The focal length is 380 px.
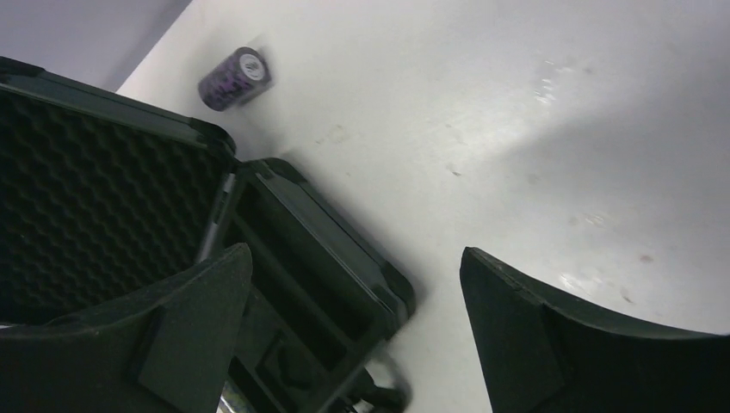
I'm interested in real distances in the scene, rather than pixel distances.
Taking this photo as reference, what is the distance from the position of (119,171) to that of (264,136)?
14.0 cm

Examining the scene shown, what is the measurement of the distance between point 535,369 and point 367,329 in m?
0.232

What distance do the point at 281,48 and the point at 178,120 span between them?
118mm

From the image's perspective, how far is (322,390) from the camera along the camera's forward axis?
358 millimetres

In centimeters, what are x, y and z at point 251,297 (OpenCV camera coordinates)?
(-11.5, 9.5, 39.0)

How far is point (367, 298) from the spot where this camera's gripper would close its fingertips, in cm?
15.9

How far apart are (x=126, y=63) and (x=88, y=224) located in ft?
0.818

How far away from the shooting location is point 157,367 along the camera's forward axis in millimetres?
80

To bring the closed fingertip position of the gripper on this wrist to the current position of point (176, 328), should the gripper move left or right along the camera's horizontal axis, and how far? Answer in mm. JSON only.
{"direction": "left", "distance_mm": 41}

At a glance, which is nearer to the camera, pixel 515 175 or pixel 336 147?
pixel 515 175

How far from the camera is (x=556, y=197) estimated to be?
0.824 feet

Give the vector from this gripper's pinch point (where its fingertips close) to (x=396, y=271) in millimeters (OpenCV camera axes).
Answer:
(33, 38, 173)

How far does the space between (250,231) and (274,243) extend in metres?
0.030

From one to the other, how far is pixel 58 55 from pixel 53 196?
0.680ft

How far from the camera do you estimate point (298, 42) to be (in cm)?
34.5

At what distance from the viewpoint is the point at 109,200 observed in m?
0.360

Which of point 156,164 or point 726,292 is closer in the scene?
point 726,292

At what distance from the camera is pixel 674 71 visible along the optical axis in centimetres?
20.3

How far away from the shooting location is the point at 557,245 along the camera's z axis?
258 millimetres

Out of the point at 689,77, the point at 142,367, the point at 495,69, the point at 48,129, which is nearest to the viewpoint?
the point at 142,367

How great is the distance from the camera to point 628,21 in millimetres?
209

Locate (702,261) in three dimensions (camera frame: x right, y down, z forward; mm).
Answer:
(198, 32, 215)

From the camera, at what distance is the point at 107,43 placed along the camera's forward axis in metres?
0.450

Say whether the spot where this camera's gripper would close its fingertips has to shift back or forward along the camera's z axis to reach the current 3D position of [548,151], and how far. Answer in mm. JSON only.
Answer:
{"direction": "forward", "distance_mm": 98}

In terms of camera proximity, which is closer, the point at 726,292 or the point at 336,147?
the point at 726,292

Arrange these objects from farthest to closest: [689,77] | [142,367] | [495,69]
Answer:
[495,69], [689,77], [142,367]

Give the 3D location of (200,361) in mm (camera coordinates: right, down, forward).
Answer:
(-45, 43, 102)
